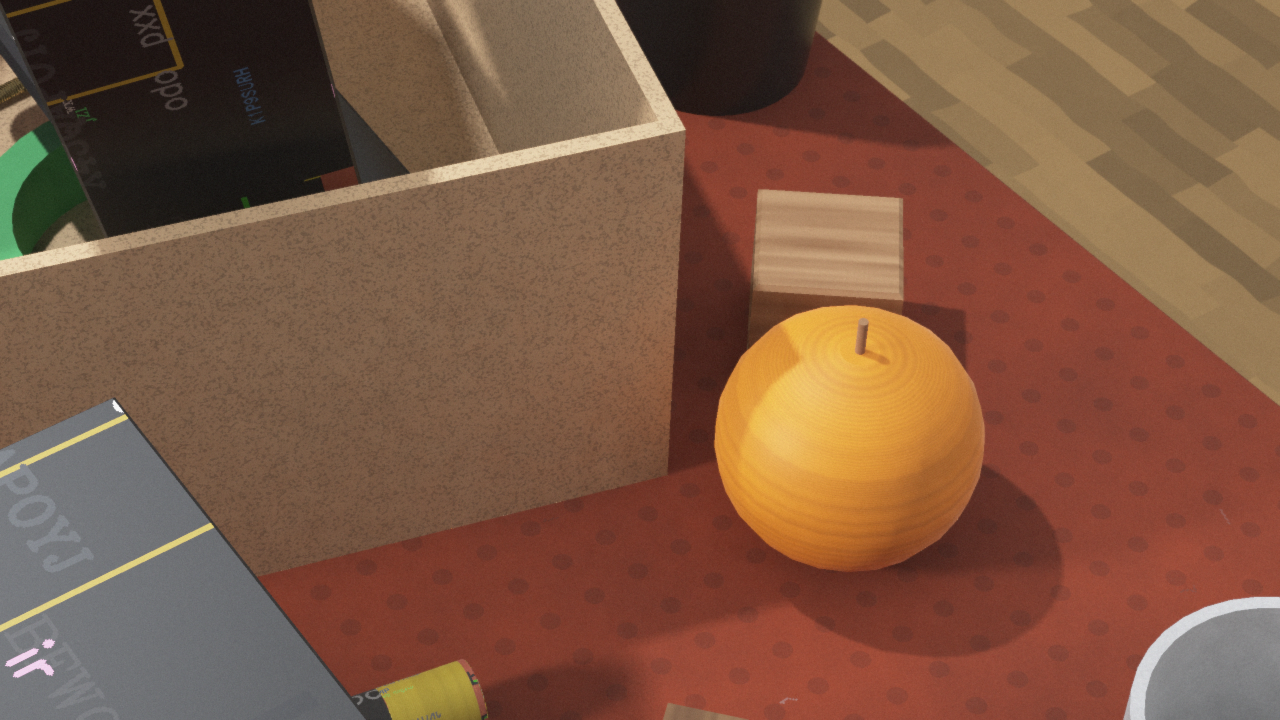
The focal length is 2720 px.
is point <466, 487> behind point <132, 459> depth-wise
A) Yes
B) No

A

is point <1166, 510> behind point <137, 437> depth-wise
A) Yes
B) No

A

is point <678, 290> behind point <830, 424> depth-wise
A) No
B) Yes

B

